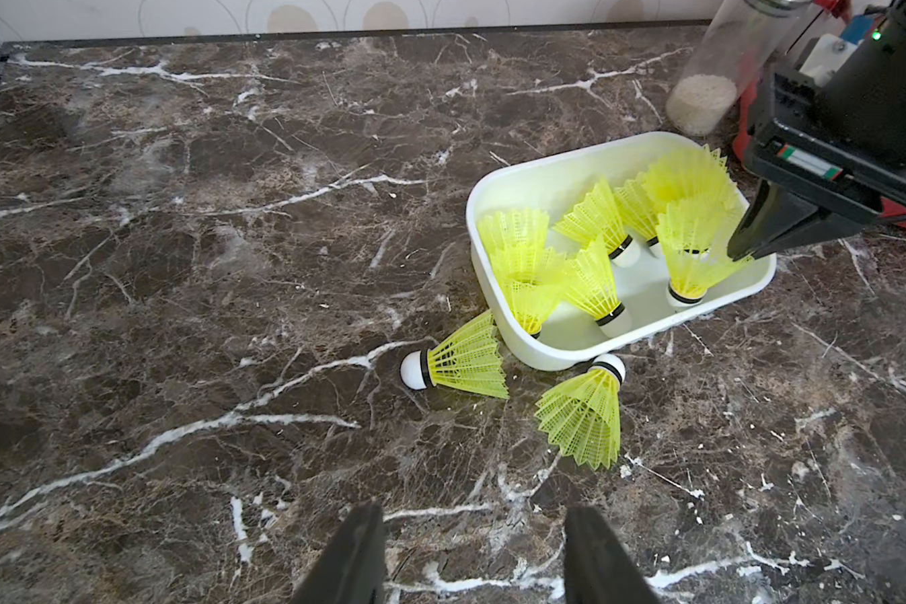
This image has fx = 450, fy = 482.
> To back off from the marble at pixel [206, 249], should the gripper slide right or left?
right
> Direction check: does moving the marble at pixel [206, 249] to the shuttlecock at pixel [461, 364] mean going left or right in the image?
right
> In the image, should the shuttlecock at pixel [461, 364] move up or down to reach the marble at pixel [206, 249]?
up
